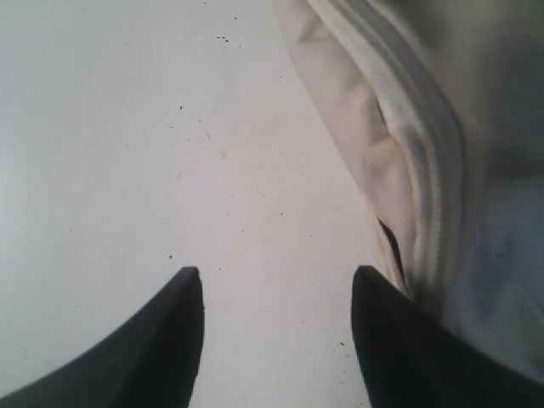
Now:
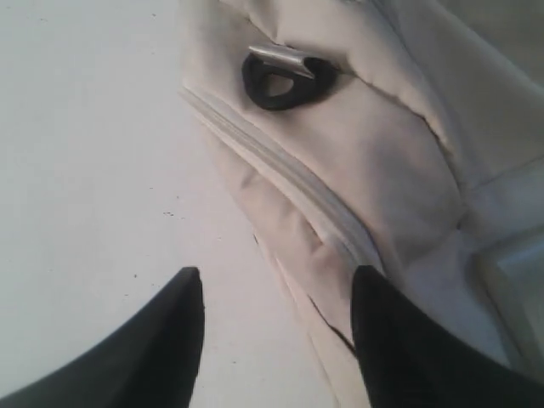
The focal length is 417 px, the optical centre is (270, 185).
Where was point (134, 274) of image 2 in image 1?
[184, 106]
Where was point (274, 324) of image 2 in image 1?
[336, 183]
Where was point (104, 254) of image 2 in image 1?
[150, 79]
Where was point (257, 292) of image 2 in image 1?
[321, 146]
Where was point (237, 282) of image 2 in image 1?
[299, 132]
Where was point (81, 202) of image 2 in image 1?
[125, 13]
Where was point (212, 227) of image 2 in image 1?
[276, 62]
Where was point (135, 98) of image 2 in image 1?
out of view
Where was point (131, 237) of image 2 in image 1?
[181, 63]
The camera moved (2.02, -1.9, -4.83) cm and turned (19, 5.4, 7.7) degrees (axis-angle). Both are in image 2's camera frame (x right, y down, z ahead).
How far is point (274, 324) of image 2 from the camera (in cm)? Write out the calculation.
In image 1: (336, 183)
Lens distortion: small
With the camera's turn undone = (336, 183) rotated by (-19, -5.4, -7.7) degrees = (307, 318)
Disparity in x = 307 - 274 = 33 px
Pixels from centre = 307 - 270 = 37 px
Depth = (focal length × move right - pixels from centre × move ahead) / disparity = (417 × 2.02 - 37 × (-4.83)) / 33 = (842.34 - (-178.71)) / 33 = 1021.05 / 33 = 30.9 cm
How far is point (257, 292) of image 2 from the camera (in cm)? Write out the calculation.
In image 1: (321, 146)
Lens distortion: small
With the camera's turn undone = (321, 146) rotated by (-19, -5.4, -7.7) degrees = (286, 282)
Disparity in x = 286 - 257 = 29 px
Pixels from centre = 286 - 270 = 16 px
Depth = (focal length × move right - pixels from centre × move ahead) / disparity = (417 × 2.02 - 16 × (-4.83)) / 29 = (842.34 - (-77.28)) / 29 = 919.62 / 29 = 31.7 cm
